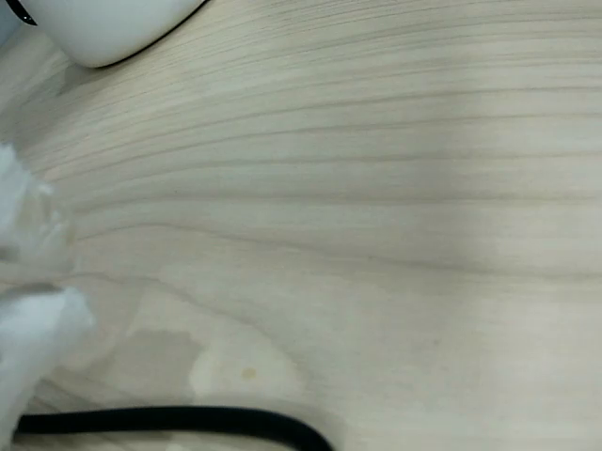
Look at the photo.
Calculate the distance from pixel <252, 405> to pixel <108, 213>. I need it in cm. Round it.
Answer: Close to 7 cm.
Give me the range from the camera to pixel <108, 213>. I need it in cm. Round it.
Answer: Close to 13 cm.
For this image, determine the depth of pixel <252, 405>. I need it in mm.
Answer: About 83 mm from the camera.
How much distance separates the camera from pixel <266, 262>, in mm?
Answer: Its depth is about 99 mm.
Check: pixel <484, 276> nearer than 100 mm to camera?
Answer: Yes
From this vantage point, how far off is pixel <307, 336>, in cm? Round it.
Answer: Depth: 9 cm.
